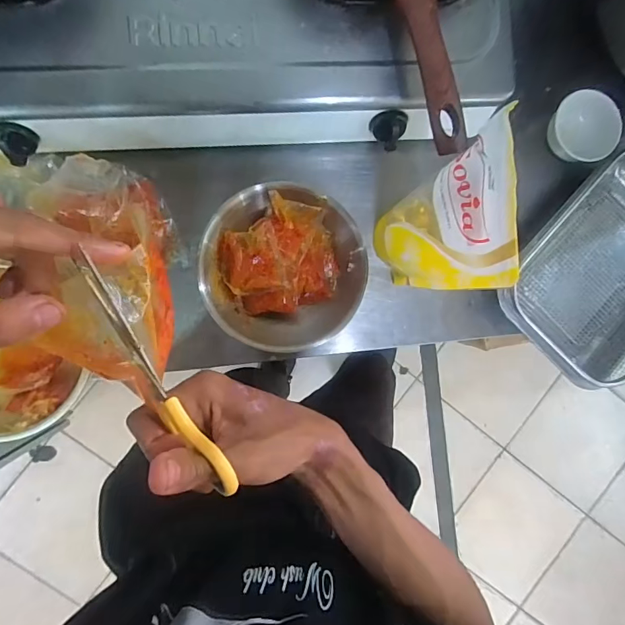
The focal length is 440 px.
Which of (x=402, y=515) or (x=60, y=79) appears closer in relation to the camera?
(x=402, y=515)

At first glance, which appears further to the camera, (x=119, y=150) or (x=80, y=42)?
(x=119, y=150)

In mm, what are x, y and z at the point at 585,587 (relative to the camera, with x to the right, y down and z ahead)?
(892, 898, 1417)

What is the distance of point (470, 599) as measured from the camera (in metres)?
0.366

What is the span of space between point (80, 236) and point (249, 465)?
6.02 inches

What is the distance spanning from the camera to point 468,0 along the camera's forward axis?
19.00 inches

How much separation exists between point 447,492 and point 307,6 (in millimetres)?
1363

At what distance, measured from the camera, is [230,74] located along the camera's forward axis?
48.2cm

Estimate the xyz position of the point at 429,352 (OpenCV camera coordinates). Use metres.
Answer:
(0.369, 0.124, 1.372)

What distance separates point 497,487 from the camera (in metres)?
1.400

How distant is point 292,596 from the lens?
0.315 meters

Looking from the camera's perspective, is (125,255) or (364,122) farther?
(364,122)

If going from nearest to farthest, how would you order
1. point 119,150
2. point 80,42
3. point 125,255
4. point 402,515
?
point 125,255, point 402,515, point 80,42, point 119,150

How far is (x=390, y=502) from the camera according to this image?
0.334 meters

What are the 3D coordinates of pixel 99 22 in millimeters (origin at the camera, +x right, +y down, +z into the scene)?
(-215, -293, 456)

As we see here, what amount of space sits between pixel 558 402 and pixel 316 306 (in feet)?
3.870

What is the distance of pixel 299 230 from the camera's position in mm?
539

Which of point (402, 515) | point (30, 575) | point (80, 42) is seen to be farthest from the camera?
point (30, 575)

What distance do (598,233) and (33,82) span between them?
0.716 metres

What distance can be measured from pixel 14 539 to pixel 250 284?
1.220 m

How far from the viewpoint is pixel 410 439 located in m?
1.388

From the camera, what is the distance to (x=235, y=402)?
276 millimetres

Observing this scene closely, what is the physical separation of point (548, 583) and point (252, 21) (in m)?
1.733
